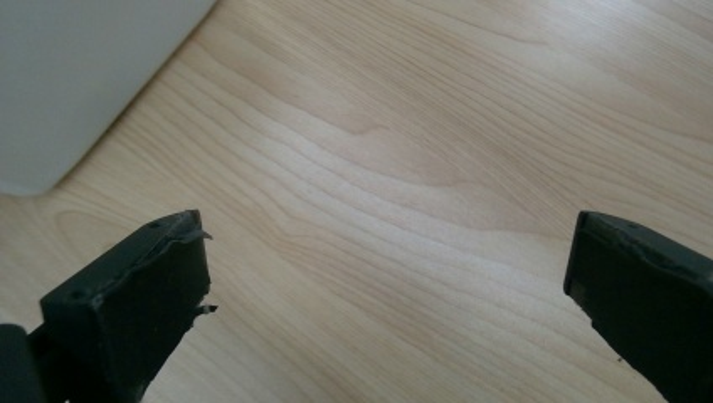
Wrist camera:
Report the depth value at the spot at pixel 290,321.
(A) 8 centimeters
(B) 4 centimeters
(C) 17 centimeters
(C)
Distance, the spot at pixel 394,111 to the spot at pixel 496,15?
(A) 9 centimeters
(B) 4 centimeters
(A)
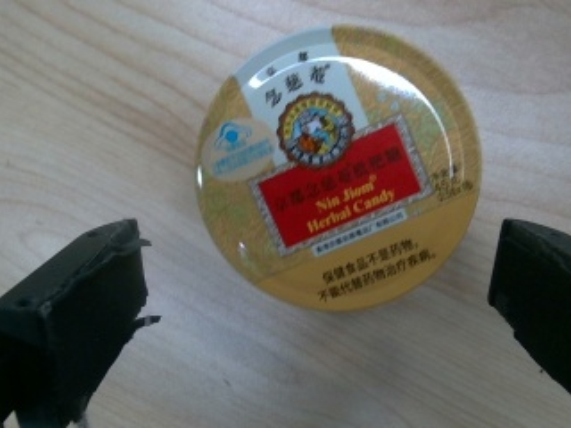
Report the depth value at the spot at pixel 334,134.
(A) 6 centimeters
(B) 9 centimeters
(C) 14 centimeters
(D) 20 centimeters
(B)
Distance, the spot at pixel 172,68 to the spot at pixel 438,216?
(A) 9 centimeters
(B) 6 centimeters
(A)
